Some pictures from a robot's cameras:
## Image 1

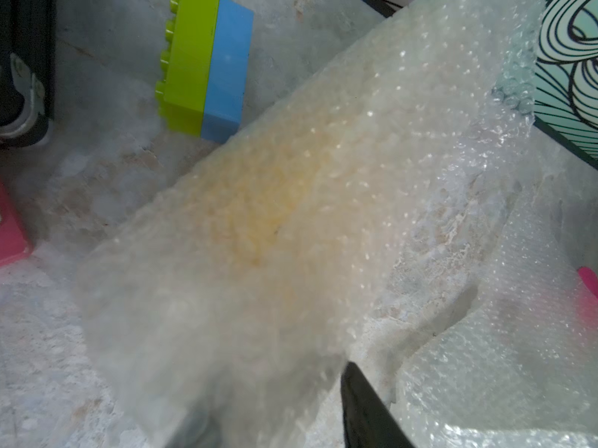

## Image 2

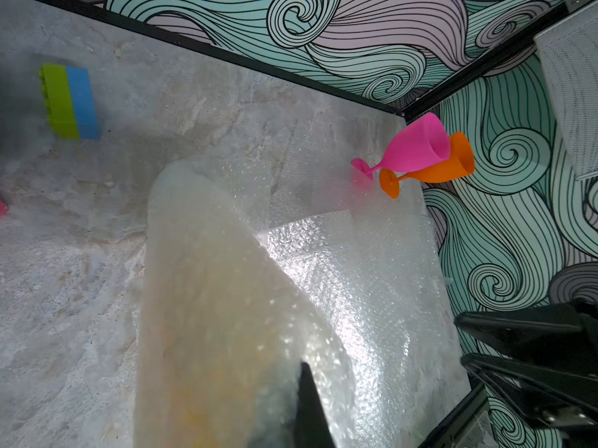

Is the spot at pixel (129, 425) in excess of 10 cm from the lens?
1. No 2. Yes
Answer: 2
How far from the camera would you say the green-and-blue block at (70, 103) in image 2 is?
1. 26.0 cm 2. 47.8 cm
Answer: 1
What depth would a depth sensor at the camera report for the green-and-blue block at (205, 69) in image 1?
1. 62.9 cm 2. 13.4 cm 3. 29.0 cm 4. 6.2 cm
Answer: 2
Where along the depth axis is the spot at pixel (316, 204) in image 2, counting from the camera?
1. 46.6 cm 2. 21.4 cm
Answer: 1
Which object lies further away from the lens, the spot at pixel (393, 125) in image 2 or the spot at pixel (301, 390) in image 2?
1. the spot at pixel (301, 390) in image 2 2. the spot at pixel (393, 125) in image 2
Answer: 2
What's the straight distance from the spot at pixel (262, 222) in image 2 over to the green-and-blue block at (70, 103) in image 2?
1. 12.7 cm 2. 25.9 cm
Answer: 2
